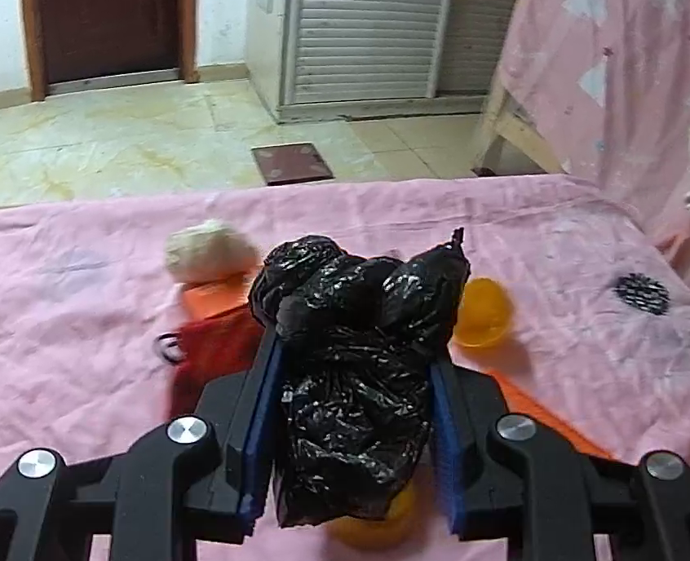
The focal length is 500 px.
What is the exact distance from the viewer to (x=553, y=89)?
4.947 ft

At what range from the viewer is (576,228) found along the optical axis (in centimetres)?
40.0

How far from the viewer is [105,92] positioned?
221.1 cm

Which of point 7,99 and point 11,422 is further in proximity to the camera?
point 7,99

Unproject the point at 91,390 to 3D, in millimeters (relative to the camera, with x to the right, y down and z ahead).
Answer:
(-134, 63, 240)

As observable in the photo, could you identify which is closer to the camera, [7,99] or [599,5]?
[599,5]

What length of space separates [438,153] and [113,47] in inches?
68.08

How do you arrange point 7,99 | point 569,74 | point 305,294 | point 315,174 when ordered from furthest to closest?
point 7,99 → point 315,174 → point 569,74 → point 305,294

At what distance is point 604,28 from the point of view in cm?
126.6

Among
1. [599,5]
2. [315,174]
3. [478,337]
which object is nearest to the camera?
[478,337]

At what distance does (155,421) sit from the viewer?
0.771 feet

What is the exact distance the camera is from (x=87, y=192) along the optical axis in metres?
1.611

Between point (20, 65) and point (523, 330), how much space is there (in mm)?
2644

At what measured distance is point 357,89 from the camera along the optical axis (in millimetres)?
2159

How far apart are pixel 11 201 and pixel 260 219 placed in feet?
5.407

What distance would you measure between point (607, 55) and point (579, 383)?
1406 mm

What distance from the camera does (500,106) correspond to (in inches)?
68.92

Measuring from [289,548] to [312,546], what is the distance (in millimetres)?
10

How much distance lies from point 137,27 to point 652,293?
2.585 meters

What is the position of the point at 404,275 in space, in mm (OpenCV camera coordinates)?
(14, -1, 115)

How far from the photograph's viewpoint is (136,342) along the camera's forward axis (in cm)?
26.9

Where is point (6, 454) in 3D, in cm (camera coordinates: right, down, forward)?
(-16.8, 9.4, 20.0)

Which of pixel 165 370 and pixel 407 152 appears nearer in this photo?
pixel 165 370
